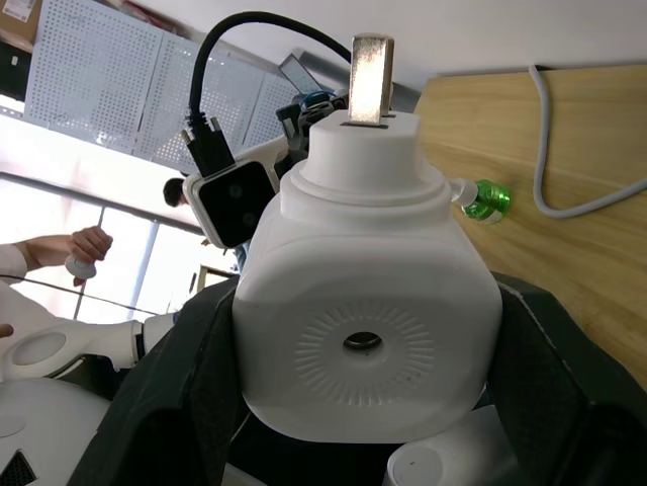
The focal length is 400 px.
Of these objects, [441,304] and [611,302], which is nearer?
[441,304]

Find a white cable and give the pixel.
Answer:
(583, 210)

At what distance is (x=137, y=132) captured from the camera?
132.0 cm

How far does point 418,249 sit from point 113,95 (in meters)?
1.448

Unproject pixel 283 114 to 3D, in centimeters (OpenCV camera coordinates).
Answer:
(-2.7, -8.7, 26.5)

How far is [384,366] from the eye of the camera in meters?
0.087

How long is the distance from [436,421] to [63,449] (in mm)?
239

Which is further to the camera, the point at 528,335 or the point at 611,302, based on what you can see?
the point at 611,302

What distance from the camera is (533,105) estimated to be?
41.8 centimetres

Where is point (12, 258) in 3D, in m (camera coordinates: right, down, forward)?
(-0.686, 0.029, 0.860)

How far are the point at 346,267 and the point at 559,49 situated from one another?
0.410 metres

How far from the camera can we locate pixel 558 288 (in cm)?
34.0

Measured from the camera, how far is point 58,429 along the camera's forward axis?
9.46 inches

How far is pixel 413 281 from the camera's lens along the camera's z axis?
75 mm

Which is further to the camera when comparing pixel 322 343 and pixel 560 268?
pixel 560 268

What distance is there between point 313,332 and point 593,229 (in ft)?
1.089

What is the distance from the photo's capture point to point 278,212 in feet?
0.300

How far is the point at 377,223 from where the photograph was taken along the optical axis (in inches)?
2.97
